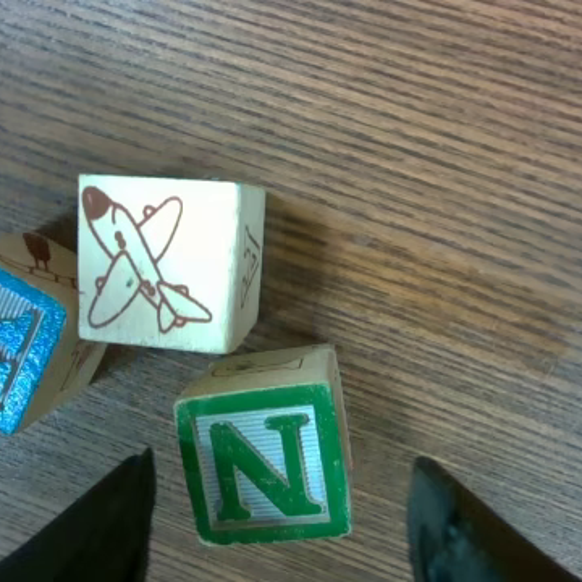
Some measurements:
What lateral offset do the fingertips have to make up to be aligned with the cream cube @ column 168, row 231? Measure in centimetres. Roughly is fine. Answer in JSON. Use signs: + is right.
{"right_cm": -2}

